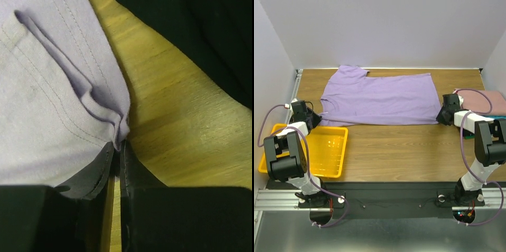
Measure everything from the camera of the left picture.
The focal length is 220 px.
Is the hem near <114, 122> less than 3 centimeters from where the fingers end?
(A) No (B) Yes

B

